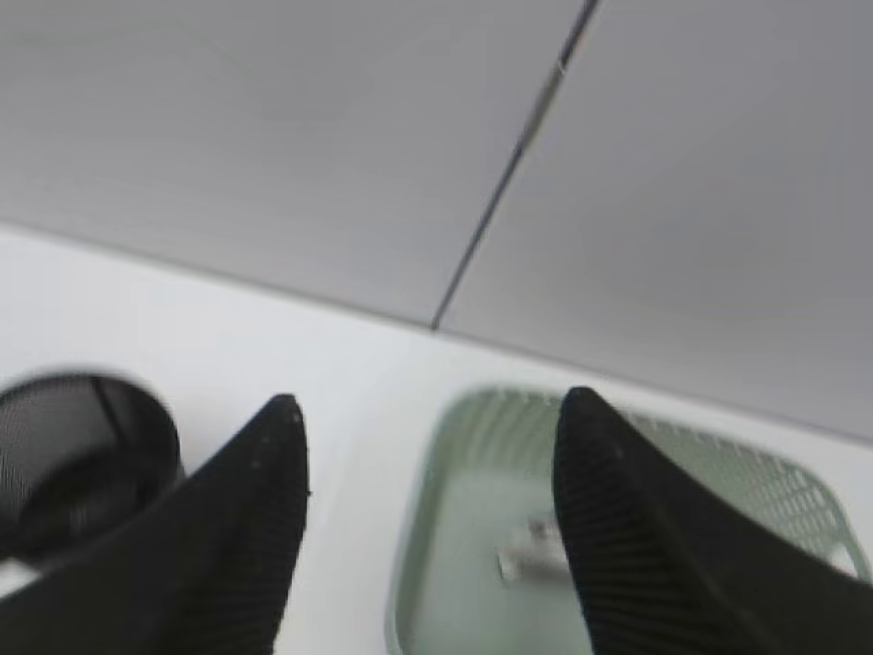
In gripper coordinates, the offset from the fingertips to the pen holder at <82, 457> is 0.156 meters to the left, 0.117 meters down and 0.153 meters forward.
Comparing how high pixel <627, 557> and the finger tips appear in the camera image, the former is lower.
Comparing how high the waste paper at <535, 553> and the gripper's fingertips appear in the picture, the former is lower.
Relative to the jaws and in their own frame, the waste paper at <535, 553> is 0.054 meters to the right, 0.181 meters down and 0.154 meters forward.
